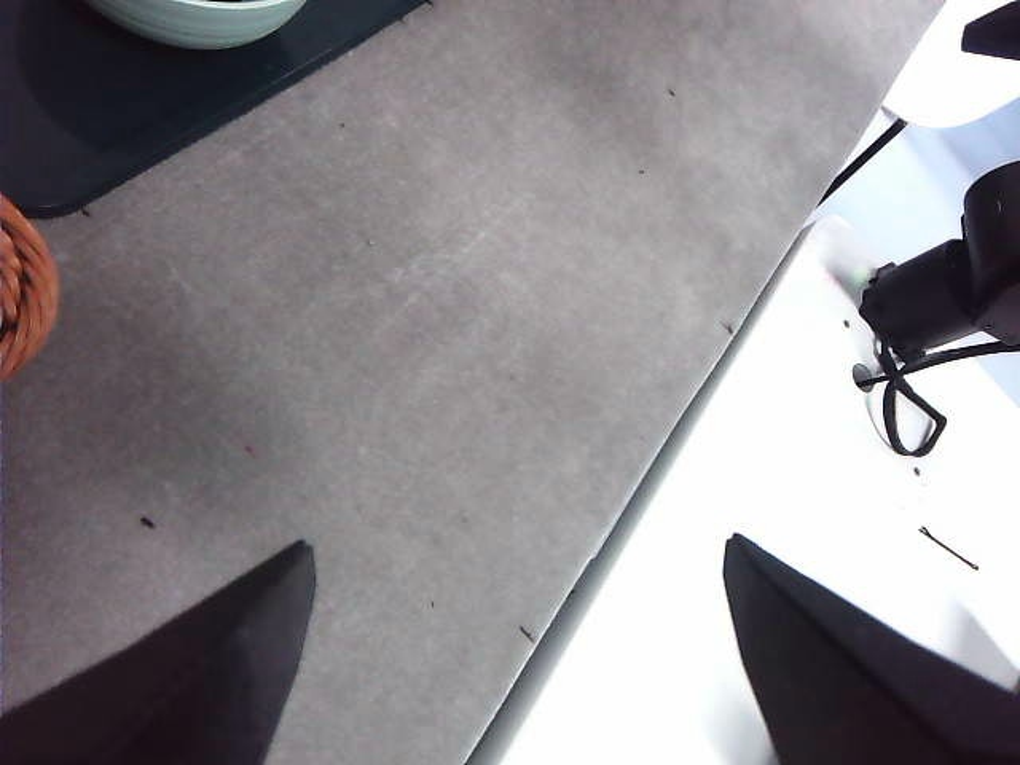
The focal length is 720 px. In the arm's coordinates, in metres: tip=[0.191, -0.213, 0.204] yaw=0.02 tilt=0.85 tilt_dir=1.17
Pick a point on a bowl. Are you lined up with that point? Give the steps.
Bowl: at (207, 24)
Going straight down, the gripper lands at: (326, 631)
Gap right in the image ≈ -0.077 m
Gap up in the image ≈ 0.218 m
Image right, in the arm's axes = (cos(yaw), sin(yaw)) = (cos(0.02), sin(0.02)) = (1.000, 0.020)
Image up, in the arm's axes = (-sin(yaw), cos(yaw)) = (-0.020, 1.000)
Move = gap right × image right + gap up × image up = -0.077 × (1.000, 0.020) + 0.218 × (-0.020, 1.000) = (-0.081, 0.216) m
New position = tip + move = (0.191, -0.213) + (-0.081, 0.216) = (0.110, 0.003) m
Distance to move = √((-0.081)² + 0.216²) = 0.231 m
Lined up (within 0.02 m)? 0.231 ≥ 0.02, so no
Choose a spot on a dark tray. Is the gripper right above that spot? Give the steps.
Dark tray: at (101, 102)
Going straight down, the gripper lands at: (326, 631)
Gap right in the image ≈ -0.112 m
Gap up in the image ≈ 0.197 m
Image right, in the arm's axes = (cos(yaw), sin(yaw)) = (cos(0.02), sin(0.02)) = (1.000, 0.020)
Image up, in the arm's axes = (-sin(yaw), cos(yaw)) = (-0.020, 1.000)
Move = gap right × image right + gap up × image up = -0.112 × (1.000, 0.020) + 0.197 × (-0.020, 1.000) = (-0.116, 0.195) m
New position = tip + move = (0.191, -0.213) + (-0.116, 0.195) = (0.075, -0.018) m
Distance to move = √((-0.116)² + 0.195²) = 0.227 m
Lined up (within 0.02 m)? 0.227 ≥ 0.02, so no
